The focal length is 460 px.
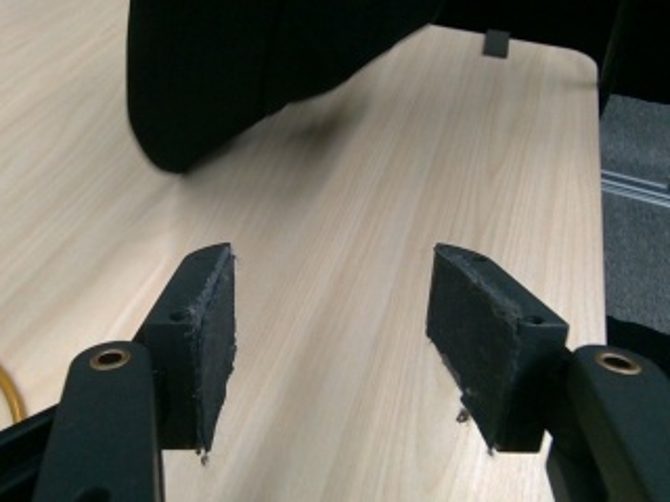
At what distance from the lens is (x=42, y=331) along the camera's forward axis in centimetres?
21.3

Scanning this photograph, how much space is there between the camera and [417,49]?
41.5 cm

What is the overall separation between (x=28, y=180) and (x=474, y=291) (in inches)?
11.81

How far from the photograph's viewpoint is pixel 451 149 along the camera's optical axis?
0.33 m

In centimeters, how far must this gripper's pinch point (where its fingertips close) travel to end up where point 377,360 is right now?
11.7

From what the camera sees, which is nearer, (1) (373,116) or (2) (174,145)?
(2) (174,145)

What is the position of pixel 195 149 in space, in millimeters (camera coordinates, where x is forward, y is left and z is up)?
(264, 83, 60)

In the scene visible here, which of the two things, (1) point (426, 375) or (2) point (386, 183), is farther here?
(2) point (386, 183)

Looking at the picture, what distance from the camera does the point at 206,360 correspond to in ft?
0.25

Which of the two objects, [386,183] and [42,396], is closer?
[42,396]

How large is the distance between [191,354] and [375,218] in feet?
0.71

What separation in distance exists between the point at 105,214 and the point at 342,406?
0.592 feet

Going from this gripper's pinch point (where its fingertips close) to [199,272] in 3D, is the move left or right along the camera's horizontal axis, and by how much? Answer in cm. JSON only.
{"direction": "left", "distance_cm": 2.5}

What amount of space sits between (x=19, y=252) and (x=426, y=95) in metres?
0.31

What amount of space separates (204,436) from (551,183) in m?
0.30

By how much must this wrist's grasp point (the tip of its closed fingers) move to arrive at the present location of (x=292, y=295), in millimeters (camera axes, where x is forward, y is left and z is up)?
(125, 22, -16)

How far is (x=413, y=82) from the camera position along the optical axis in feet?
1.24

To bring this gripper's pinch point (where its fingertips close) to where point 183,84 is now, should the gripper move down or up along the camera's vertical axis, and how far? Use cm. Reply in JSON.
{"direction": "up", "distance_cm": 9.2}

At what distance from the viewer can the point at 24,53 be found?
1.235ft

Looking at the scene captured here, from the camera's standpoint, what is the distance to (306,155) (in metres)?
0.31

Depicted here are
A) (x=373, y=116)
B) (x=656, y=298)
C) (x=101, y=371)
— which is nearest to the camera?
(x=101, y=371)

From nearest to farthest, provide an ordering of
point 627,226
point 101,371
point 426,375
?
point 101,371 → point 426,375 → point 627,226

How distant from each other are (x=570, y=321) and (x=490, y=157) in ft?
0.42

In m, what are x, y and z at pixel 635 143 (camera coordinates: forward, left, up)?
(1.521, -0.945, 0.341)

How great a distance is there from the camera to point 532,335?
0.07 meters

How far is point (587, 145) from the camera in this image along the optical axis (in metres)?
0.34

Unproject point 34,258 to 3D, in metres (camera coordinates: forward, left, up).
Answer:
(0.240, 0.169, -0.004)
